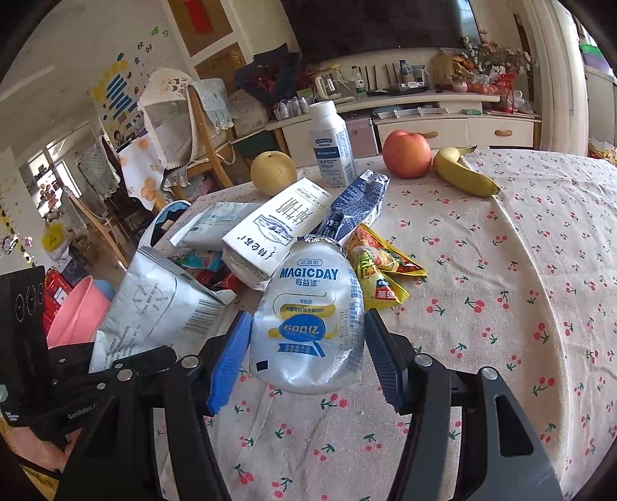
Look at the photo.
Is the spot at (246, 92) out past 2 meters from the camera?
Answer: No
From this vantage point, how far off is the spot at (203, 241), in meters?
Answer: Approximately 0.253 meters
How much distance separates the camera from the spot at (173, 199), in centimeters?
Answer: Approximately 145.8 centimeters
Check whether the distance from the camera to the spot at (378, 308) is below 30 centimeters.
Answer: Yes
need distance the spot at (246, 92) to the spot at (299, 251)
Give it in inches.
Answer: Approximately 60.0 inches
